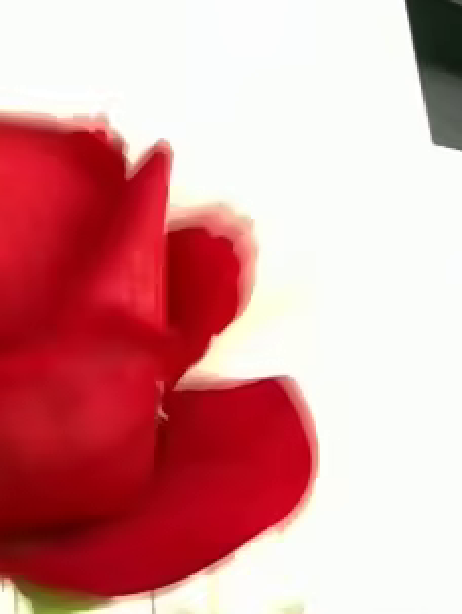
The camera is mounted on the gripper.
[INFO] point (339, 47) distance from lens: 14.9 in
[INFO] depth difference (point (221, 134) farther than point (1, 47)): 1.9 in
[INFO] point (355, 86) compared to point (146, 116), nearer: point (146, 116)
[INFO] point (128, 104) depth (from camera): 11.8 in
[INFO] point (114, 92) camera depth: 11.7 in
[INFO] est. distance point (146, 116) to point (355, 86): 4.7 in
[INFO] point (114, 92) to point (1, 47) dist: 1.8 in
